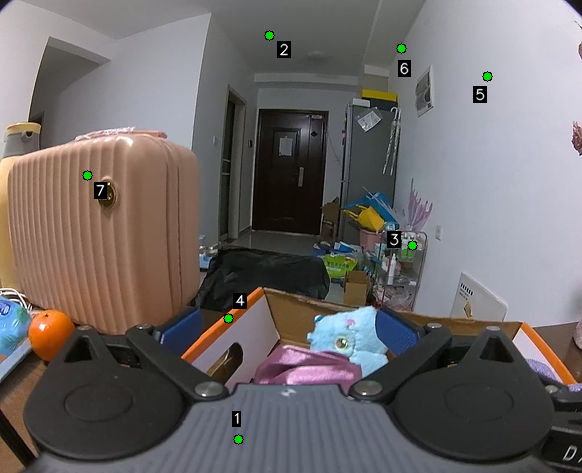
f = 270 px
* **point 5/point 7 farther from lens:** Point 5.
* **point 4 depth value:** 9.1 inches.
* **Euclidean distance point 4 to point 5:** 55.6 inches.
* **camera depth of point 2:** 100.5 inches.
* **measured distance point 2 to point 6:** 60.7 inches.
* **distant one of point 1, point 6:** Point 6.
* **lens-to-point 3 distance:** 64.6 inches.
